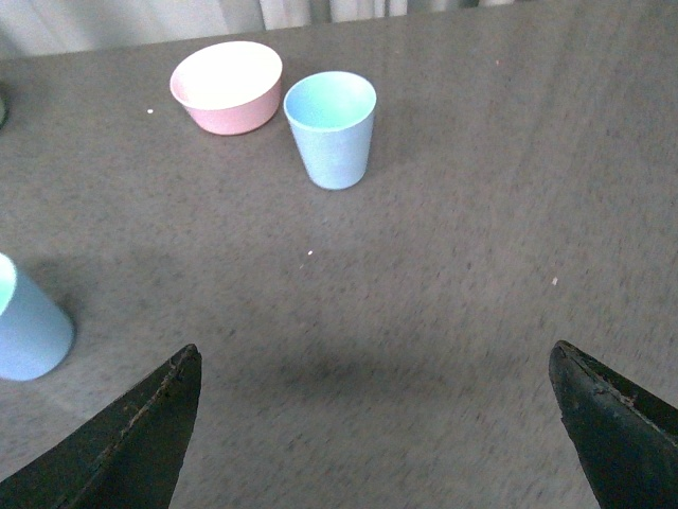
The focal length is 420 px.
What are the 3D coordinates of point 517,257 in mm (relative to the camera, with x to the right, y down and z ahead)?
(146, -2, 345)

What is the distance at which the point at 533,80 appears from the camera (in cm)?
47.2

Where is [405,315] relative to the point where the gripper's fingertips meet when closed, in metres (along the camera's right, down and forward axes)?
(0.043, 0.020, 0.223)

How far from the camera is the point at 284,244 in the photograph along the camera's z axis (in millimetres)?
368

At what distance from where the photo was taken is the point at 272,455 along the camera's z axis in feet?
0.903

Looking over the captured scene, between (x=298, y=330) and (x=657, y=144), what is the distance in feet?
1.266

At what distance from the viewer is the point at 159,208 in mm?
402

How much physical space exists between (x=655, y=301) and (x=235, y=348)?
1.046 feet

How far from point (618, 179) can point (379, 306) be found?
0.256 metres

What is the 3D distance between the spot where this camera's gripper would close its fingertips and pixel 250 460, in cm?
21.6

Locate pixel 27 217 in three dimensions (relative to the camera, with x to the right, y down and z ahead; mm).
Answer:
(-305, -41, 408)

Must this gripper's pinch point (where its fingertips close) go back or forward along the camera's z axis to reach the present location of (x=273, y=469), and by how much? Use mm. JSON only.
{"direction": "forward", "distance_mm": 171}

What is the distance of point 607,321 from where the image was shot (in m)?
0.309

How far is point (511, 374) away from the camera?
0.293 m

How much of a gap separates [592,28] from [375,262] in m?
0.442

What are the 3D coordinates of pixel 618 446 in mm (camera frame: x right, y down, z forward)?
(52, 35, 78)

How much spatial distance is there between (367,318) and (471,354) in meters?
0.080

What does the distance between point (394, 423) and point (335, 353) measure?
0.210 ft

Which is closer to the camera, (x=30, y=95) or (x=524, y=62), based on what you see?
(x=524, y=62)

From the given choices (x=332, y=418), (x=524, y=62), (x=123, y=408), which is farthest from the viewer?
(x=524, y=62)

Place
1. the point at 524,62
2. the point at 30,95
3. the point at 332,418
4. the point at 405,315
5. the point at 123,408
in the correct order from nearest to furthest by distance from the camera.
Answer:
the point at 123,408, the point at 332,418, the point at 405,315, the point at 524,62, the point at 30,95

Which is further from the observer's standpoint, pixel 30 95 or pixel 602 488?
pixel 30 95

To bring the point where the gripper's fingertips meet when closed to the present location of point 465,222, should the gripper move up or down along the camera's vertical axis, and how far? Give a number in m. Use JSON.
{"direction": "up", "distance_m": 0.055}

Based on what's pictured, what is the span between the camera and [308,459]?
273mm

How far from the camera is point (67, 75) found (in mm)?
541

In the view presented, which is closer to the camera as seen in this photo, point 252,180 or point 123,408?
point 123,408

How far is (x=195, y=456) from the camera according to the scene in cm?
27.8
